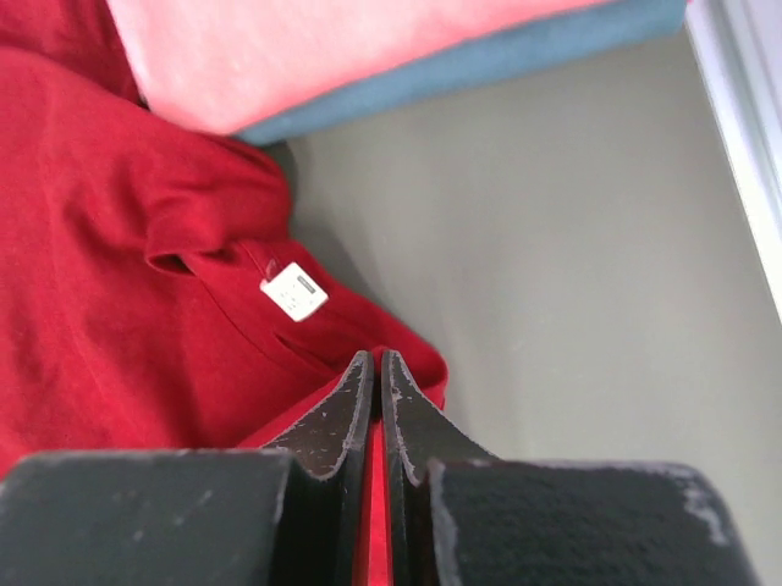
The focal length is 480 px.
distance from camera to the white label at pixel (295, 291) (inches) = 9
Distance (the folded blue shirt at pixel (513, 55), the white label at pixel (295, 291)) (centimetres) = 14
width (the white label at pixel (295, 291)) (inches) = 1
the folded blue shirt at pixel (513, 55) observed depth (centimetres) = 20
